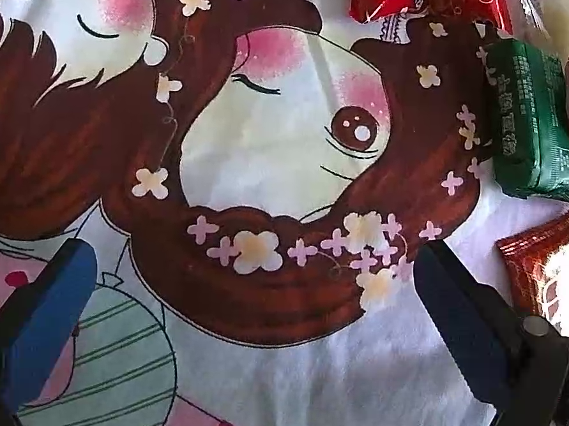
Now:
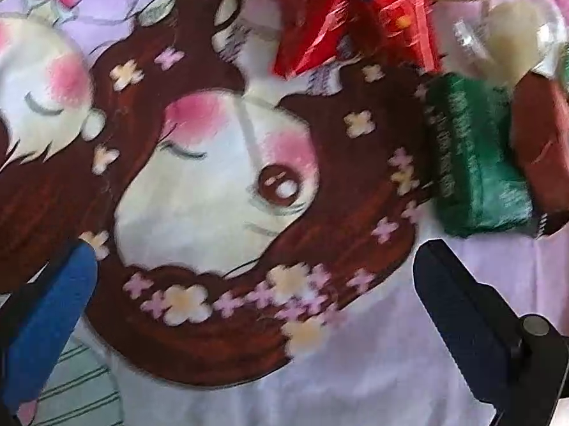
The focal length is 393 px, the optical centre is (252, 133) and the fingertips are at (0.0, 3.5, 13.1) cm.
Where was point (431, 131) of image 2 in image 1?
[492, 92]
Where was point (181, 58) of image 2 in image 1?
out of view
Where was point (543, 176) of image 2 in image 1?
out of view
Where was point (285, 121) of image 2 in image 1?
[359, 65]
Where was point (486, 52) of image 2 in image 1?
[542, 24]
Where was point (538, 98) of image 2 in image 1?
out of view
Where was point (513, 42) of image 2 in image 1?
[565, 18]
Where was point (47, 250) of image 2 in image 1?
[93, 191]
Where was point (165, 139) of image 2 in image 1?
[236, 71]
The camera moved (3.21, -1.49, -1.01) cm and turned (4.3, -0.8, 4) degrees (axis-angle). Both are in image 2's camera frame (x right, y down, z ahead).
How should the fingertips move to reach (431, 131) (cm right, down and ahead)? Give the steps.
In image 1: (492, 92)
Lens distortion: too large to triangulate
Estimated depth ≈ 17.7 cm
Right of the camera ≈ 8.7 cm
Down from the camera ≈ -0.1 cm
From the fingertips = (right, down, depth) − fingertips = (8.7, -0.1, 17.7) − (0.0, 3.5, 13.1) = (8.7, -3.6, 4.6) cm
Would closing now pinch that exact spot? no
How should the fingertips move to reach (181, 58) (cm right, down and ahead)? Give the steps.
In image 1: out of view, so can't triangulate
Estimated depth ≈ 18.0 cm
Right of the camera ≈ -3.4 cm
Down from the camera ≈ -3.5 cm
From the fingertips = (right, down, depth) − fingertips = (-3.4, -3.5, 18.0) − (0.0, 3.5, 13.1) = (-3.4, -7.0, 4.9) cm
Would closing now pinch that exact spot? no
